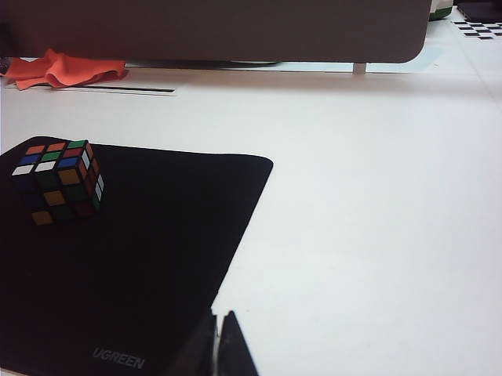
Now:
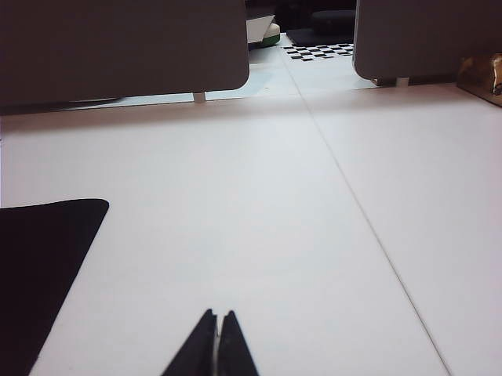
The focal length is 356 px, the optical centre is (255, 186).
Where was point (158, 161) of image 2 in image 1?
[318, 129]
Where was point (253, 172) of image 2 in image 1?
[424, 155]
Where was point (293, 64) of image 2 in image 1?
[468, 41]
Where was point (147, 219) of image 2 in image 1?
[309, 185]
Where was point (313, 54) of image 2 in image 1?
[492, 32]
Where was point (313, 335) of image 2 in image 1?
out of view
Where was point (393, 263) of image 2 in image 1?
out of view
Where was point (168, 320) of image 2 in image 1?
[337, 289]
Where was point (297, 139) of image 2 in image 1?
[478, 126]
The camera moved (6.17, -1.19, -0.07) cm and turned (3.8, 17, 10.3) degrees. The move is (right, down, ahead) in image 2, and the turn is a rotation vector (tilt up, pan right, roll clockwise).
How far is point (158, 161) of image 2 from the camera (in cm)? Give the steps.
Match in image 1: (318, 129)
Lens distortion: small
Without the rotation = (318, 129) rotated by (-3.8, -17, -10.3) degrees = (203, 153)
Disparity in x = 203 − 158 = 45 px
Pixels from centre = 203 − 255 = -52 px
Depth = (focal length × move right − pixels from centre × move ahead) / disparity = (356 × 6.17 − (-52) × (-0.07)) / 45 = (2196.52 − 3.64) / 45 = 2192.88 / 45 = 48.7 cm
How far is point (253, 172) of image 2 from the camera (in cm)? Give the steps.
Match in image 1: (424, 155)
Lens distortion: small
Without the rotation = (424, 155) rotated by (-3.8, -17, -10.3) degrees = (302, 162)
Disparity in x = 302 − 253 = 49 px
Pixels from centre = 302 − 255 = 47 px
Depth = (focal length × move right − pixels from centre × move ahead) / disparity = (356 × 6.17 − 47 × (-0.07)) / 49 = (2196.52 − (-3.29)) / 49 = 2199.81 / 49 = 44.9 cm
